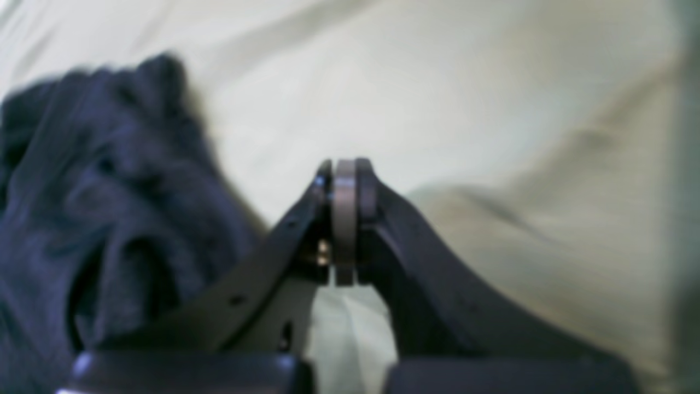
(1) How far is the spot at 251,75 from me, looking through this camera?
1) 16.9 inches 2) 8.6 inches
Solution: 2
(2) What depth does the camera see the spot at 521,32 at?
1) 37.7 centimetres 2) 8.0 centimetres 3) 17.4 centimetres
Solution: 3
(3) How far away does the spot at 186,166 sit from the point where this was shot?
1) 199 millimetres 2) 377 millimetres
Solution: 1
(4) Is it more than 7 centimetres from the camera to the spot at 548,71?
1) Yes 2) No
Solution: 1
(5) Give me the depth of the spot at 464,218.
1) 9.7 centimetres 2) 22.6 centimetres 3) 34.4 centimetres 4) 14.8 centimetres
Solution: 4
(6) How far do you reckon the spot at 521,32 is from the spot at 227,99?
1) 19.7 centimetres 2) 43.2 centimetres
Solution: 1
